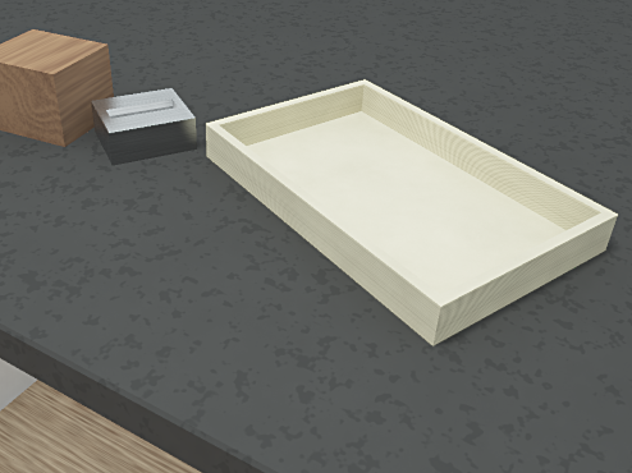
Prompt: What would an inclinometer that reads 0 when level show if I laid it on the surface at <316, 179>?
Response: 0°

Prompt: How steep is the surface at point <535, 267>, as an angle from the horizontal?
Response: 90°

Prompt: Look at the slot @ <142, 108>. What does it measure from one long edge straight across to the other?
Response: 0.016 metres

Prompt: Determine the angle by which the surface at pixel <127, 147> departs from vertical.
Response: 0°

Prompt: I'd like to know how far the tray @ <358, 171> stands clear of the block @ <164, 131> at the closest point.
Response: 0.014 metres

